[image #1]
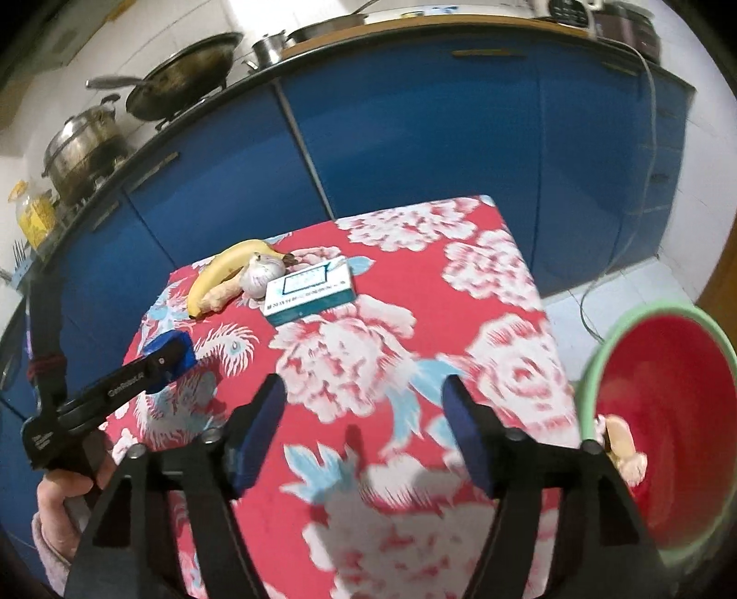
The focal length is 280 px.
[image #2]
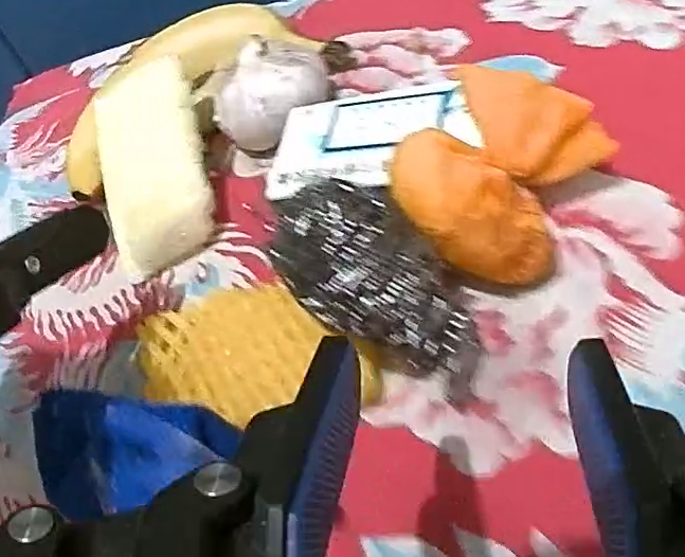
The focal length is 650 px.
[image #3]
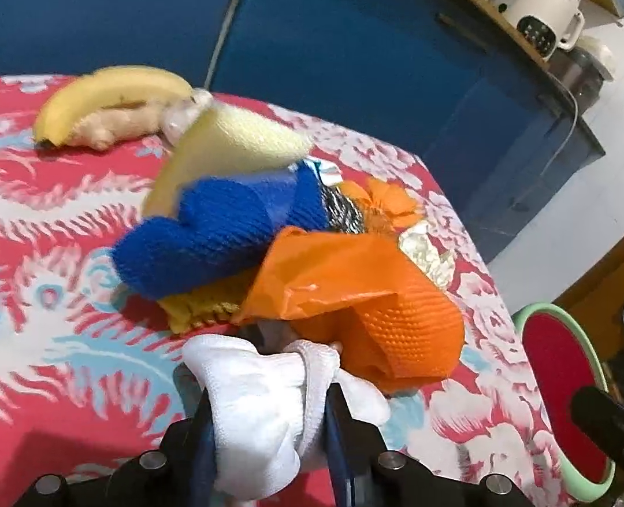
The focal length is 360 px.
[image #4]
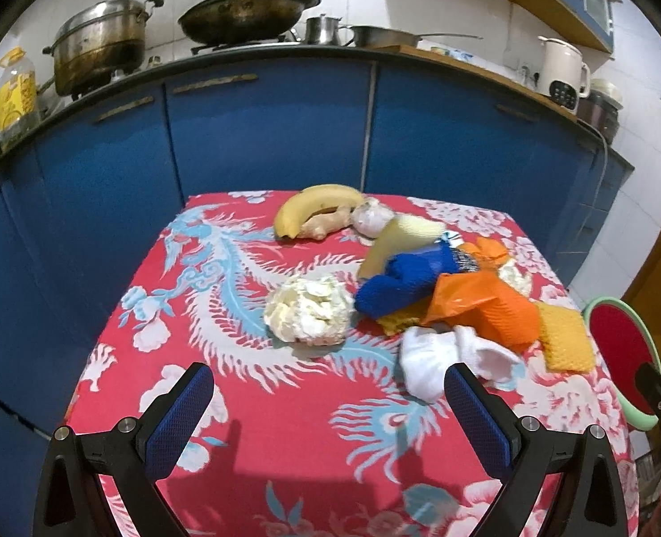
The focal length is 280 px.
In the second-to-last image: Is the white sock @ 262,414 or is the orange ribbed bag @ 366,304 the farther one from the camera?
the orange ribbed bag
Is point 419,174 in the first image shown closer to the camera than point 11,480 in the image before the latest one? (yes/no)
no
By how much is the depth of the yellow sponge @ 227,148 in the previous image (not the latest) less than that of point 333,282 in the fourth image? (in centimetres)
6.8 cm
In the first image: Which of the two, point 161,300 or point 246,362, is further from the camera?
point 161,300
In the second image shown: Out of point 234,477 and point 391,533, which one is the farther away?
point 391,533
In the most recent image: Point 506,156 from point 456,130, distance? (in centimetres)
about 17.8 cm
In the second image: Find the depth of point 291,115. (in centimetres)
about 26.8 cm
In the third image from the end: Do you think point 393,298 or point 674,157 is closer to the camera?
point 393,298
